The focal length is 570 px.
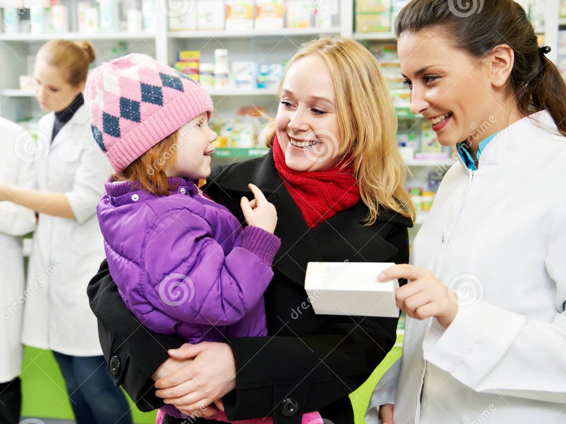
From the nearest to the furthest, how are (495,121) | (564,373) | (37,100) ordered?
1. (564,373)
2. (495,121)
3. (37,100)

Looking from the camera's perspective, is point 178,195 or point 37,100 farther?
point 37,100

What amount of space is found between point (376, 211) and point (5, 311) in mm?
2074

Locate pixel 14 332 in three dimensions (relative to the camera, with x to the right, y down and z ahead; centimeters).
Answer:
(-131, 59, 270)

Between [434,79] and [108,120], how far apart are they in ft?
2.31

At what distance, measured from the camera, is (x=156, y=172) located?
1226 millimetres

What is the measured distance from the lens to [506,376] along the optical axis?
1.06 m

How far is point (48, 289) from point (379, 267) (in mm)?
2140

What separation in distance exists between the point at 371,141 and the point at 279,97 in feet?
0.84

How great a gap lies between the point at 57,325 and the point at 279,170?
5.83ft

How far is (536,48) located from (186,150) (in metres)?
0.79

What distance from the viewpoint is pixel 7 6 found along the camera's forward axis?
11.2ft

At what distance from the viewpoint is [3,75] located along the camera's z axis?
347cm

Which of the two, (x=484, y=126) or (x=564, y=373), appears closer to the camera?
(x=564, y=373)

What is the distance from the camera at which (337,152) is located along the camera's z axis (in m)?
1.35

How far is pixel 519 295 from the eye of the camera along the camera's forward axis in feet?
3.64

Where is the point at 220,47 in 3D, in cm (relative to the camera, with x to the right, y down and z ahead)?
(-39, -104, 364)

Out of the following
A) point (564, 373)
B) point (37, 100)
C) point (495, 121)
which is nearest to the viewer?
point (564, 373)

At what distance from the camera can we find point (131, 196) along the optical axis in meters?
1.20

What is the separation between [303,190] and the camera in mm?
1371

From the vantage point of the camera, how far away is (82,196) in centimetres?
253

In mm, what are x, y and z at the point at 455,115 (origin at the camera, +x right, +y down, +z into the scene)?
(363, -203, 1238)
